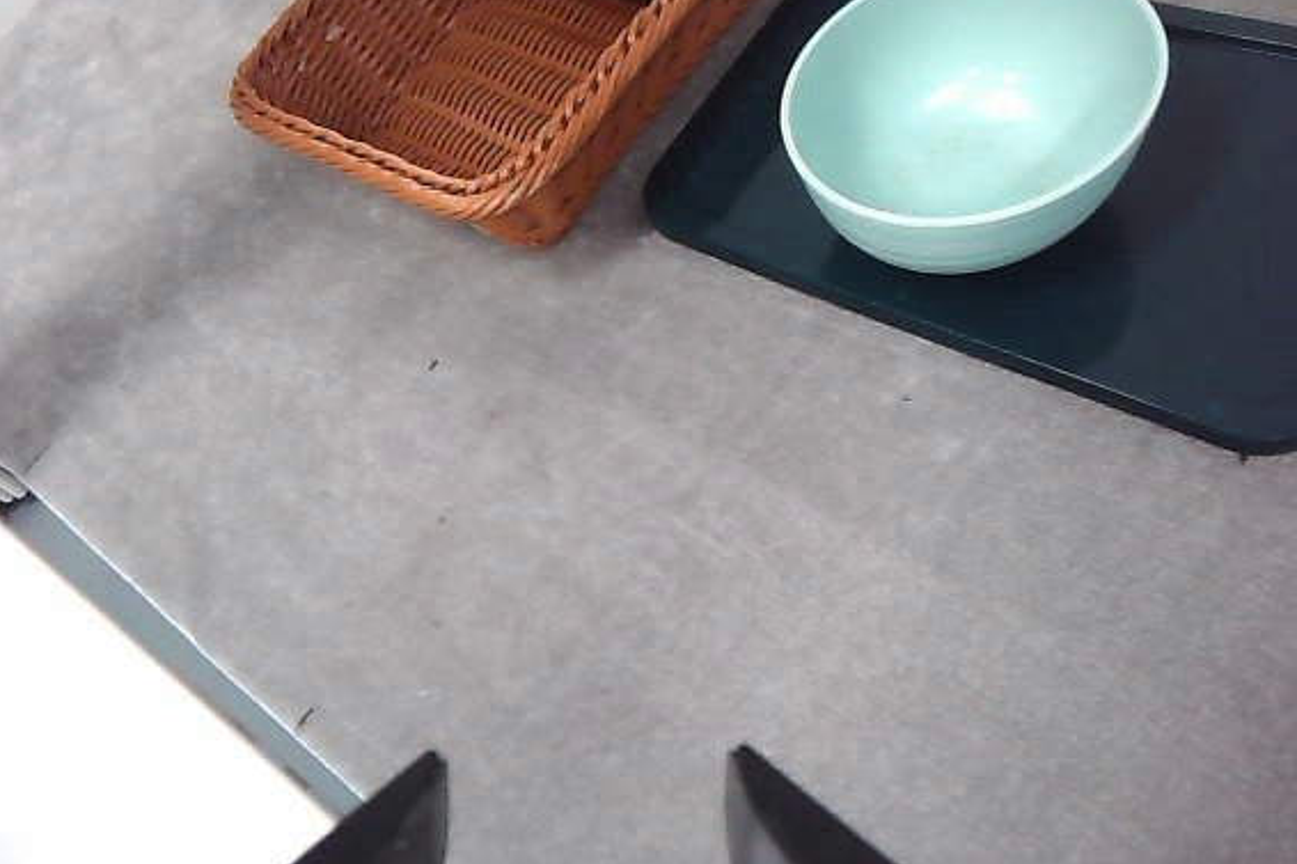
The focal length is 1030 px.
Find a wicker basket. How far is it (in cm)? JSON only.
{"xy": [450, 92], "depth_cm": 51.0}
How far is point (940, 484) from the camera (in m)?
0.35
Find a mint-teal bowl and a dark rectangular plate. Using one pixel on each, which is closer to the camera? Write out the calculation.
Mint-teal bowl: at (972, 115), depth: about 39.3 cm
Dark rectangular plate: at (1183, 310), depth: about 34.1 cm
Depths: 34.1 < 39.3
Closer to the camera: dark rectangular plate
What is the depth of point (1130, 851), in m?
0.28
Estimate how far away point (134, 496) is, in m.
0.47
